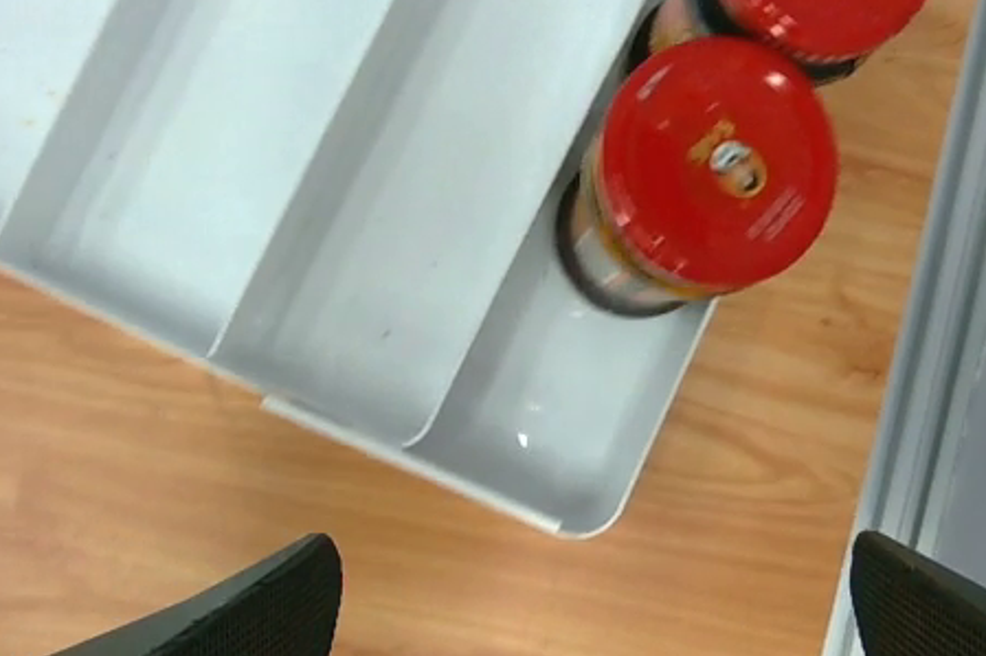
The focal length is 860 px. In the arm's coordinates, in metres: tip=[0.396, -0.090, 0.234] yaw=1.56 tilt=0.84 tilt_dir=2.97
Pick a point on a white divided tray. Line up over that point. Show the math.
White divided tray: at (277, 143)
Going straight down, the gripper lands at: (514, 471)
Gap right in the image ≈ -0.091 m
Gap up in the image ≈ 0.130 m
Image right, in the arm's axes = (cos(yaw), sin(yaw)) = (cos(1.56), sin(1.56)) = (0.011, 1.000)
Image up, in the arm's axes = (-sin(yaw), cos(yaw)) = (-1.000, 0.011)
Move = gap right × image right + gap up × image up = -0.091 × (0.011, 1.000) + 0.130 × (-1.000, 0.011) = (-0.131, -0.090) m
Goal = tip + move = (0.396, -0.090) + (-0.131, -0.090) = (0.265, -0.180) m
Distance to move = √((-0.131)² + (-0.090)²) = 0.159 m
Lined up before moving (within 0.02 m)? 0.159 ≥ 0.02, so no
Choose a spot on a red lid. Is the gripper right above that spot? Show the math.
Red lid: at (716, 159)
Going straight down, the gripper lands at: (514, 471)
Gap right in the image ≈ 0.044 m
Gap up in the image ≈ 0.091 m
Image right, in the arm's axes = (cos(yaw), sin(yaw)) = (cos(1.56), sin(1.56)) = (0.011, 1.000)
Image up, in the arm's axes = (-sin(yaw), cos(yaw)) = (-1.000, 0.011)
Move = gap right × image right + gap up × image up = 0.044 × (0.011, 1.000) + 0.091 × (-1.000, 0.011) = (-0.091, 0.045) m
Goal = tip + move = (0.396, -0.090) + (-0.091, 0.045) = (0.305, -0.045) m
Distance to move = √((-0.091)² + 0.045²) = 0.102 m
Lined up (within 0.02 m)? 0.102 ≥ 0.02, so no
